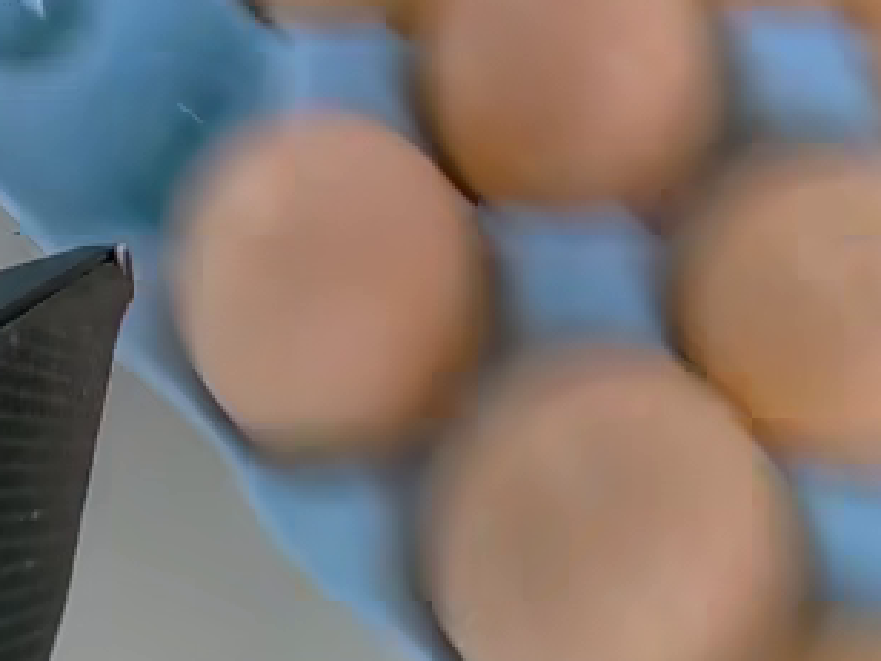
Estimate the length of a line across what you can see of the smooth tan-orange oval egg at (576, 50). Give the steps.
Actual size ~ 4.4 cm
Opposite edges: (424, 50), (713, 50)
Size in the image = 713 - 424 = 289 px
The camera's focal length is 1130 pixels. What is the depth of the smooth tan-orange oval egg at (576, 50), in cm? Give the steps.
Depth = focal length * actual size / size in the image = 1130 * 4.4 / 289 = 17.2 cm
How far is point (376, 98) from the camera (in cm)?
17.7
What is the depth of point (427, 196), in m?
0.159
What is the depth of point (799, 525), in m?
0.135
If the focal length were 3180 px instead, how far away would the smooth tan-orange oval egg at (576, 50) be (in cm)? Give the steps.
Depth = focal length * actual size / size in the image = 3180 * 4.4 / 289 = 48.4 cm
